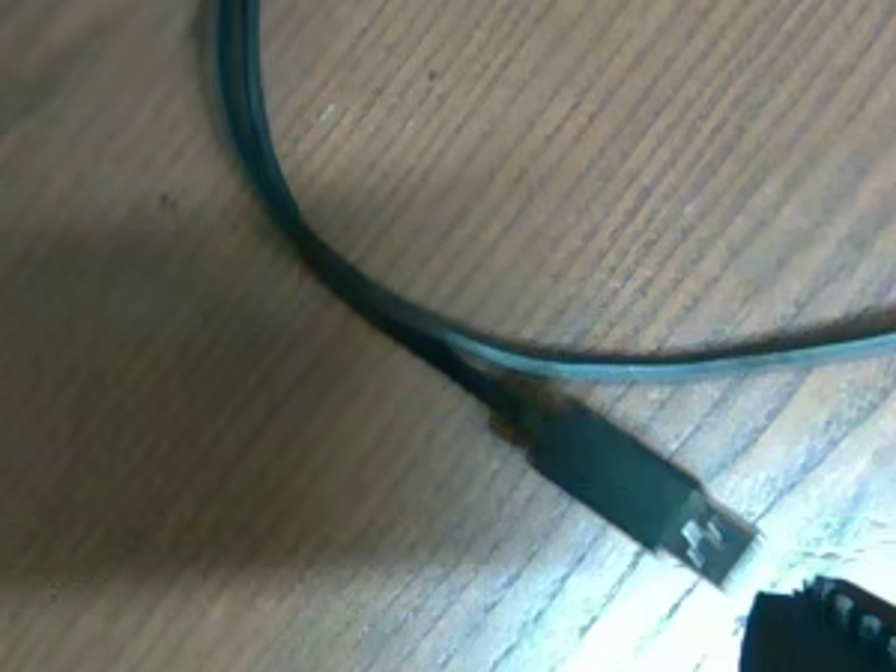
- the small plug at (613, 473) length: 4.8 centimetres.
- estimated width of the small plug at (613, 473): 1.6 centimetres.
- the small plug at (613, 473) z-depth: 18.9 centimetres.
